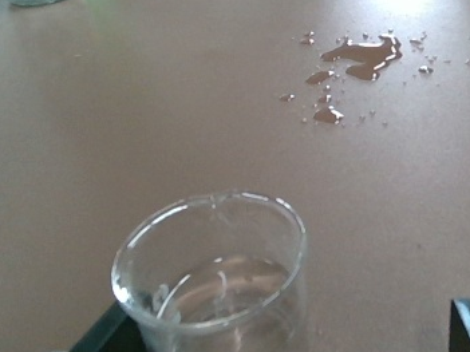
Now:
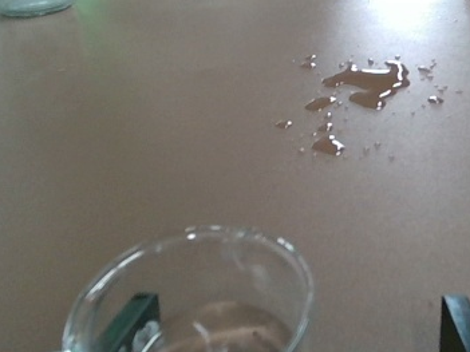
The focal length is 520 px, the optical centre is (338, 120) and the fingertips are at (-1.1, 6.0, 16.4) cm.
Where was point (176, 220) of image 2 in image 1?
[191, 188]
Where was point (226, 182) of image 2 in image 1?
[237, 152]
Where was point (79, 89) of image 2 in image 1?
[95, 72]
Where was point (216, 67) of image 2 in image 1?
[220, 47]
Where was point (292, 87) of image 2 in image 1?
[293, 63]
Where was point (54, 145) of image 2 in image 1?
[78, 126]
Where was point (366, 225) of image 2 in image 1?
[363, 183]
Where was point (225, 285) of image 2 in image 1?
[234, 242]
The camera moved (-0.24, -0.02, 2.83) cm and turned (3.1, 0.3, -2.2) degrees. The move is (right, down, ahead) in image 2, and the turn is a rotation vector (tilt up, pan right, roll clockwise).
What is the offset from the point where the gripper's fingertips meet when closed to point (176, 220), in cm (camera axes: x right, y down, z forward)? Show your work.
In image 1: (191, 188)
Lens distortion: small
Corrected for the turn = (191, 188) rotated by (-3.1, -0.3, 2.2) degrees = (184, 211)
Parallax in y = 211 - 220 = -9 px, too small to triangulate
Estimated depth ≈ 22.2 cm
Right of the camera = (x - centre x) * depth / focal length = (176 - 338) * 22.2 / 520 = -6.9 cm
Down from the camera = (y - centre y) * depth / focal length = (220 - 120) * 22.2 / 520 = 4.3 cm
Offset = (right, down, depth) - fingertips = (-6.9, 4.3, 22.2) - (-1.1, 6.0, 16.4) = (-5.8, -1.7, 5.8) cm
Between the fingers? no
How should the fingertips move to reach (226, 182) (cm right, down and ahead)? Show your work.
In image 1: (237, 152)
Lens distortion: small
Corrected for the turn = (237, 152) rotated by (-3.1, -0.3, 2.2) degrees = (232, 176)
Parallax in x = 232 - 226 = 6 px, too small to triangulate
Estimated depth ≈ 24.6 cm
Right of the camera = (x - centre x) * depth / focal length = (226 - 338) * 24.6 / 520 = -5.3 cm
Down from the camera = (y - centre y) * depth / focal length = (182 - 120) * 24.6 / 520 = 2.9 cm
Offset = (right, down, depth) - fingertips = (-5.3, 2.9, 24.6) - (-1.1, 6.0, 16.4) = (-4.2, -3.1, 8.2) cm
Between the fingers? no
